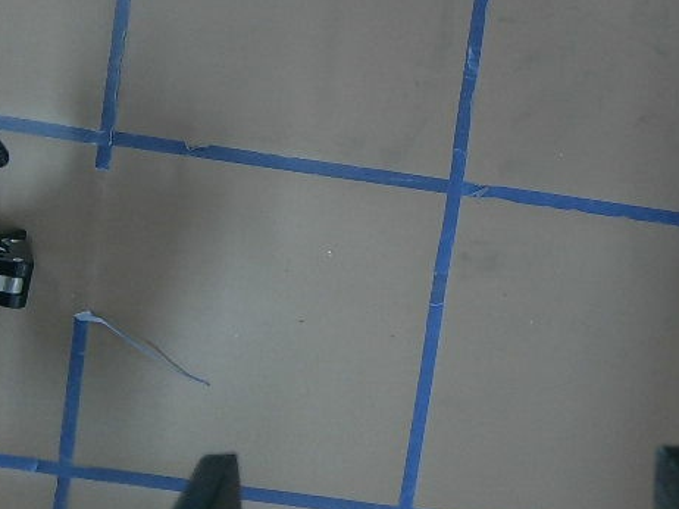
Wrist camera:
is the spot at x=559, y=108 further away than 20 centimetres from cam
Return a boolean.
true
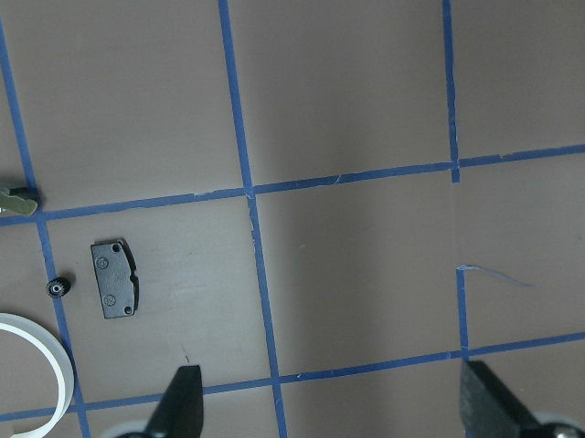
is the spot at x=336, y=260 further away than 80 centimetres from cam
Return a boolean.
false
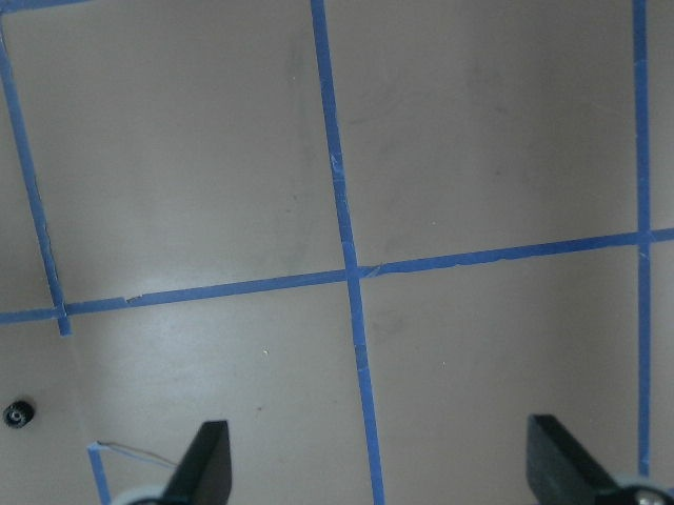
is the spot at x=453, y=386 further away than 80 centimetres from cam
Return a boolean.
false
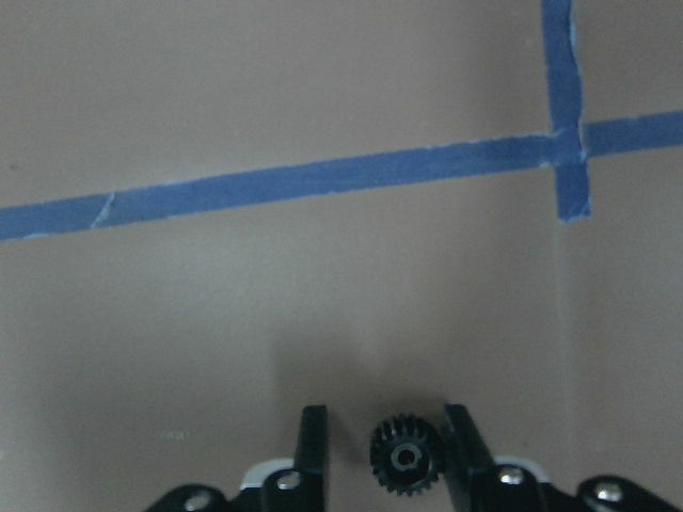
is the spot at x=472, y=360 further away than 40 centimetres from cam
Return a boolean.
false
